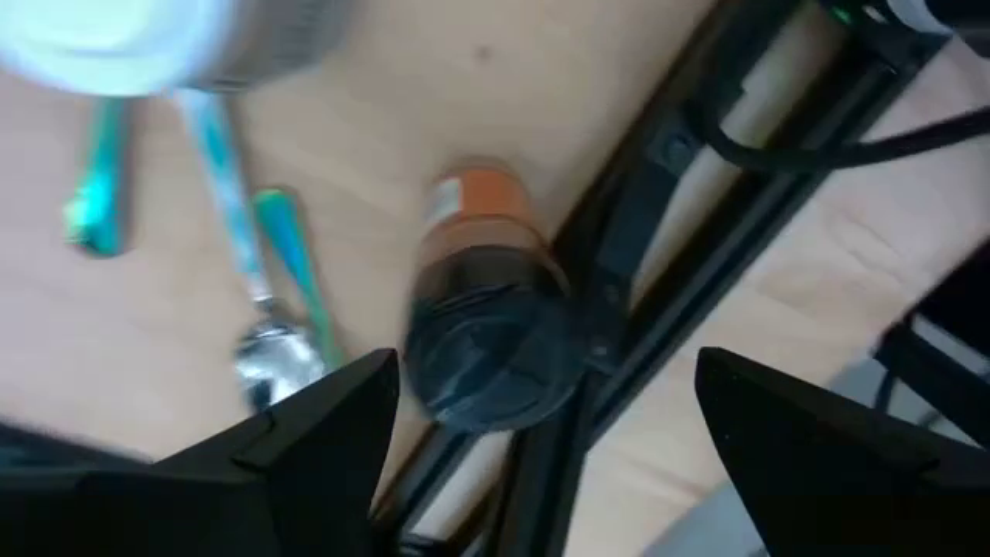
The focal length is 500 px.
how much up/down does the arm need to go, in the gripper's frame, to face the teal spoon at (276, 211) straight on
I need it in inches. up 0.5 in
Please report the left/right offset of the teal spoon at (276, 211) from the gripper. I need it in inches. left 3.9 in
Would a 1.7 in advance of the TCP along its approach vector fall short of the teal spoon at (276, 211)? yes
